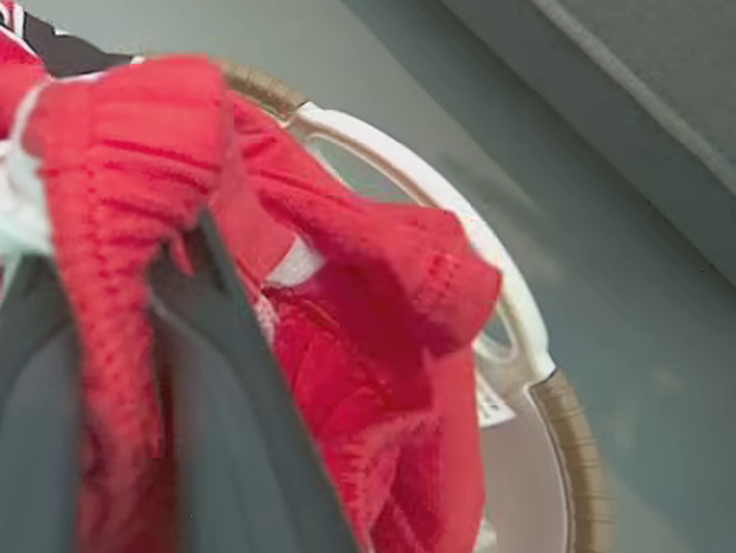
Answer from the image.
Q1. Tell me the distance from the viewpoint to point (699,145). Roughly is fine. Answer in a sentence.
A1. Point (699,145) appears at a camera distance of 39 cm.

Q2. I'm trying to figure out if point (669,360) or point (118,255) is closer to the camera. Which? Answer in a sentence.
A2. Of point (669,360) and point (118,255), nearest the camera position is point (118,255).

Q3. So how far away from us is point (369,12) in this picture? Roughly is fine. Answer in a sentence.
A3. The distance between the lens and point (369,12) is 50 cm.

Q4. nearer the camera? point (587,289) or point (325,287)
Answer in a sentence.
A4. Between point (587,289) and point (325,287), the one closer to the camera is point (325,287).

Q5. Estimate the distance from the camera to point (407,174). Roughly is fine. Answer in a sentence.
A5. The camera's distance to point (407,174) comes out to 27 cm.

